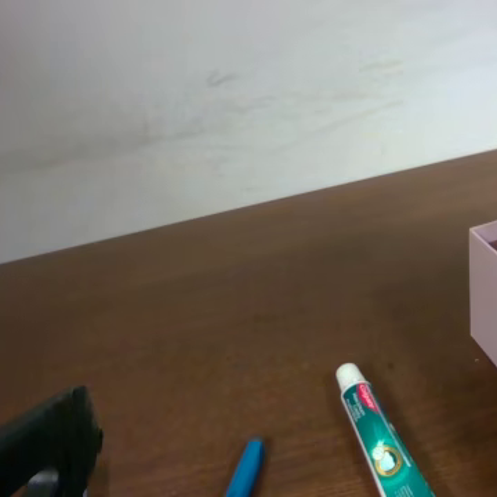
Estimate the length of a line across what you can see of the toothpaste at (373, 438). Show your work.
True span: about 2.0 cm
Edge pixels: (362, 445), (393, 427)
Span in pixels = sqrt((393 - 362)^2 + (445 - 427)^2) = 36 px
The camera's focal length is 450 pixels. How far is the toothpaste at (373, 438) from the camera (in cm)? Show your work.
Depth = focal length * true span / span in pixels = 450 * 2.0 / 36 = 25.0 cm
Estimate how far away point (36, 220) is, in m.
0.583
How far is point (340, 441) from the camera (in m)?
0.279
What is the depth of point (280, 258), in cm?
48.2
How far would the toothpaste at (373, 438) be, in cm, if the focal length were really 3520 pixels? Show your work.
Depth = focal length * true span / span in pixels = 3520 * 2.0 / 36 = 195.6 cm
